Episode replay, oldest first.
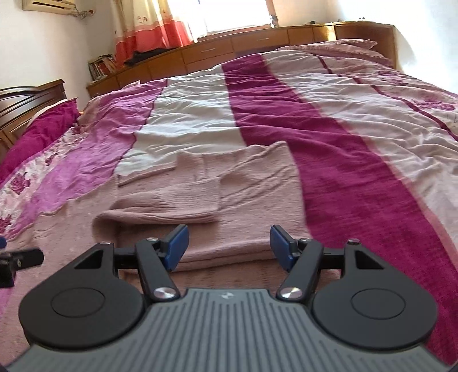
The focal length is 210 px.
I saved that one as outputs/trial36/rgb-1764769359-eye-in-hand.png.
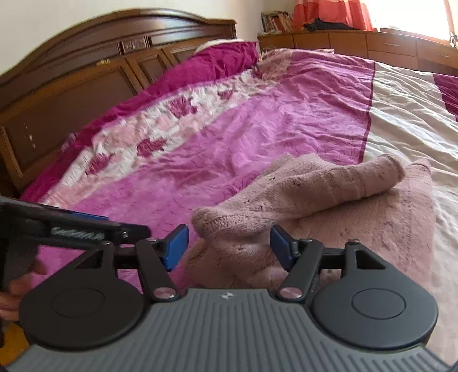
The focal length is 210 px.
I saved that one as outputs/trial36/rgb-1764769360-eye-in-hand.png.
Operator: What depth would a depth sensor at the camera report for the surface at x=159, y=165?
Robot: 458 mm.
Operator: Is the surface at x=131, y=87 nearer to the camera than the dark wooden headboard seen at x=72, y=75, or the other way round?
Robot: The dark wooden headboard seen at x=72, y=75.
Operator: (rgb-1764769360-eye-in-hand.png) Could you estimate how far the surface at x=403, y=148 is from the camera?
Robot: 304 mm.
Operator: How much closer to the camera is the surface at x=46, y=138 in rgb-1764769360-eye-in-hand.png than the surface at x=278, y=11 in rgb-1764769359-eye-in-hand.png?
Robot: 1407 mm.
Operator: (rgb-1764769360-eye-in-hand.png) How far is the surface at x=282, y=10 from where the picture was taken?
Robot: 1931 mm.
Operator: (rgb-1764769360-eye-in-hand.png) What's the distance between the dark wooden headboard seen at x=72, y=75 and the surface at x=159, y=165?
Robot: 822 mm.
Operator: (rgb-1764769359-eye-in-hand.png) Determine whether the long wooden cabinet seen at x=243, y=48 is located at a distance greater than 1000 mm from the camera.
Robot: Yes.
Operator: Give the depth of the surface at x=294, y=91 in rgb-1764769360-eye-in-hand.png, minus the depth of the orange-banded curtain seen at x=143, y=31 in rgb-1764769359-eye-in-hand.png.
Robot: -1181 mm.
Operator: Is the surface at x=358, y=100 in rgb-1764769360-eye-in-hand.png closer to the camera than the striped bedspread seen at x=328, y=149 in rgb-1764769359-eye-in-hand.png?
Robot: No.
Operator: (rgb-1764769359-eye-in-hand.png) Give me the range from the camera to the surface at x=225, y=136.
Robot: 405 mm.
